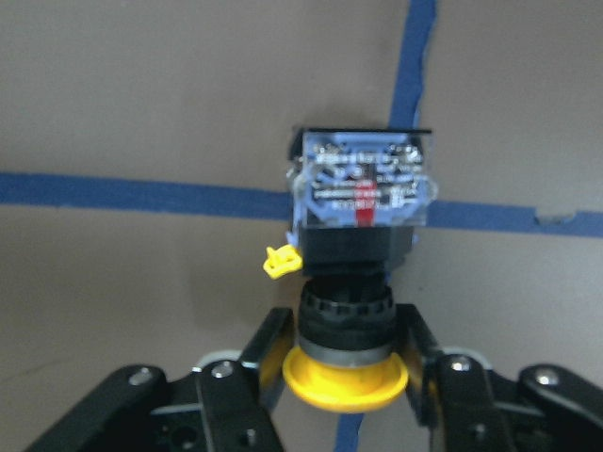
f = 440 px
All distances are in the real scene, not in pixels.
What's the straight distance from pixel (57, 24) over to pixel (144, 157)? About 1.6 in.
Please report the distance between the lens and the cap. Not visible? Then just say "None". About 4.8 in.
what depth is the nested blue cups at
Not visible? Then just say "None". None
